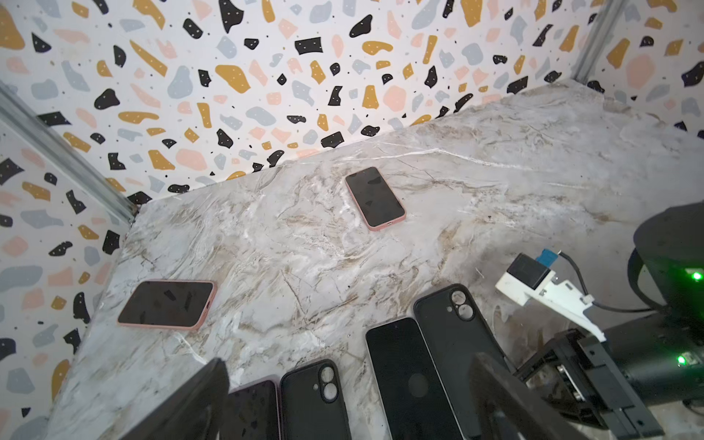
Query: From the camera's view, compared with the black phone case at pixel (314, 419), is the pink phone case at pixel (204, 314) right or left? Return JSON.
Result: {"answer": "left"}
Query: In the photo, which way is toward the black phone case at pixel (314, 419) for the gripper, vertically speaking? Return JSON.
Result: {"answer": "down"}
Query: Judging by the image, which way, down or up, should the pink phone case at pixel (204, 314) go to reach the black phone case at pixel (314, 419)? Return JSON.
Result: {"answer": "down"}
